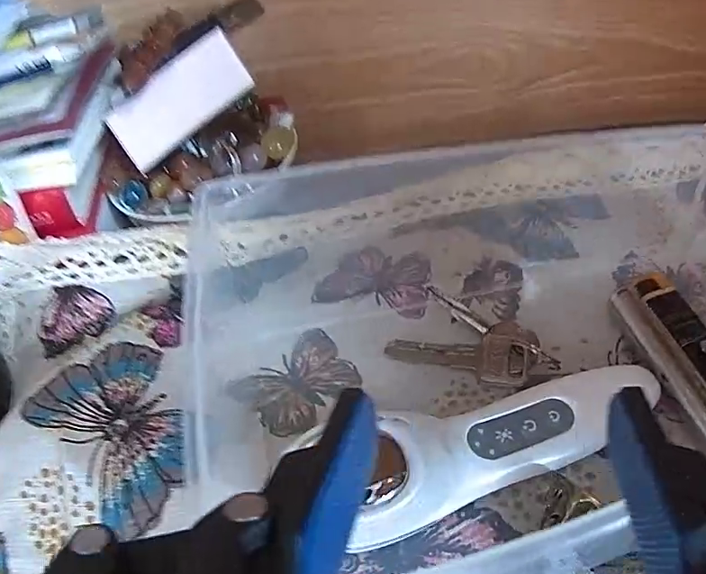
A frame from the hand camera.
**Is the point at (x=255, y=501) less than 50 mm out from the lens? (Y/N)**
N

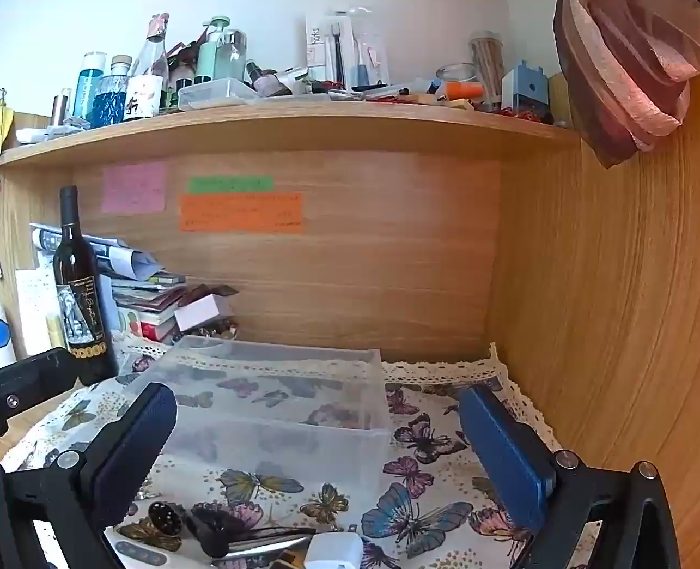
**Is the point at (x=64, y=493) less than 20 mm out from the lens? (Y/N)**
N

